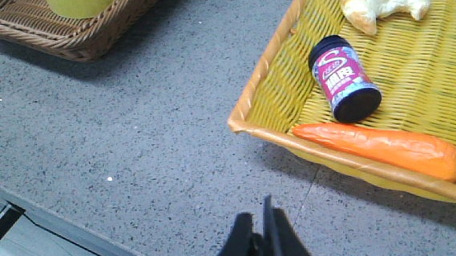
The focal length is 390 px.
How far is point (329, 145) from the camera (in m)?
0.347
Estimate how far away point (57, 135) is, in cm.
41.0
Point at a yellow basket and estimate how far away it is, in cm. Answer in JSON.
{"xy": [417, 61], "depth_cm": 43.8}
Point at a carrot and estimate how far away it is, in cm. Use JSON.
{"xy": [422, 153], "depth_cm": 31.9}
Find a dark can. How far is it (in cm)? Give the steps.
Location: (351, 93)
Opposite edges: (320, 42), (365, 117)
Size in pixels = √((365 − 320)² + (117 − 42)²) = 87 px
Physical size ≈ 8.6 cm
Depth = focal length × physical size / size in pixels = 390 × 8.6 / 87 = 38.6 cm
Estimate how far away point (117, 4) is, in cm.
42.8
